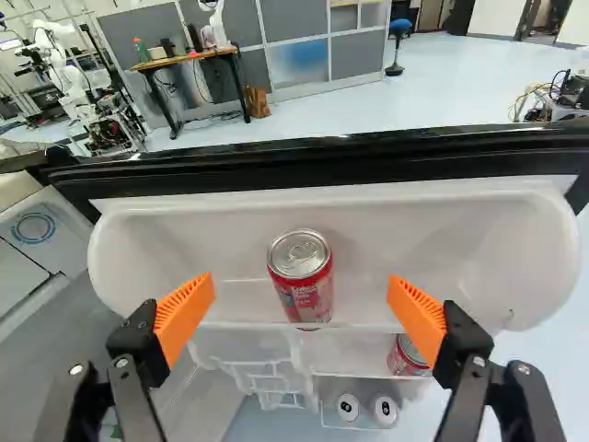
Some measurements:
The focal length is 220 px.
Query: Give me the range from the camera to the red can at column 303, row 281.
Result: That's 6.7 inches.
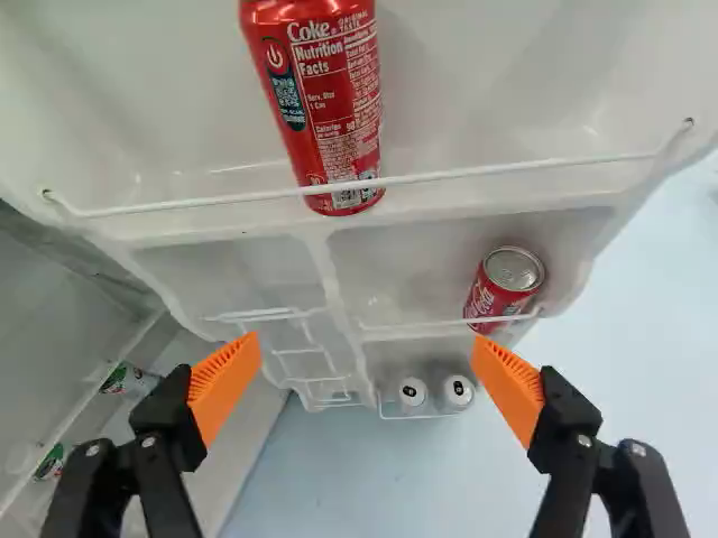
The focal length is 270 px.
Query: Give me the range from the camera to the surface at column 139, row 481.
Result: That's 3.5 inches.
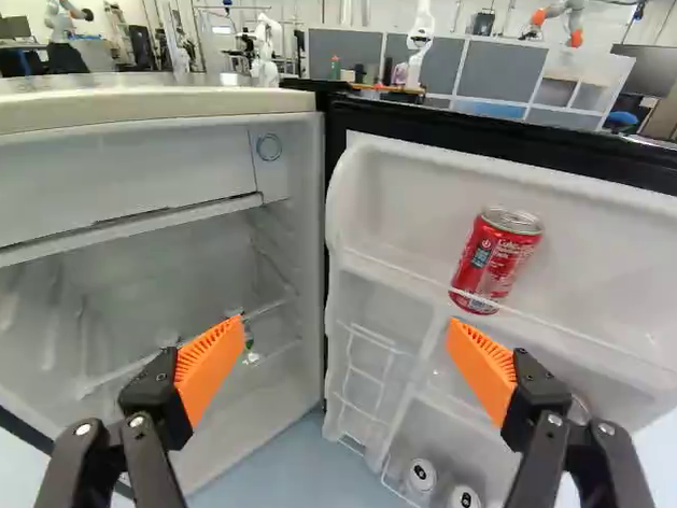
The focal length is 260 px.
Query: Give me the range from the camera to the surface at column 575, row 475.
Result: That's 3.7 inches.
